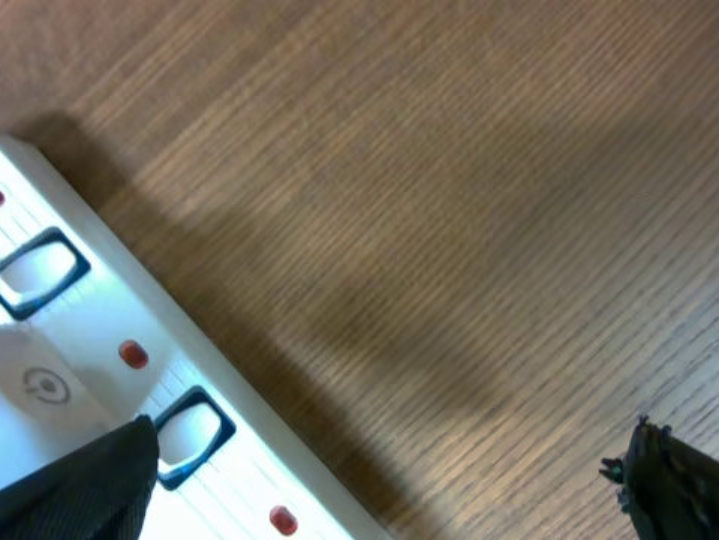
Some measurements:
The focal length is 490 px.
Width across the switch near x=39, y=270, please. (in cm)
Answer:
1.2
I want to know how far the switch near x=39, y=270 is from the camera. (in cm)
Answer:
11.7
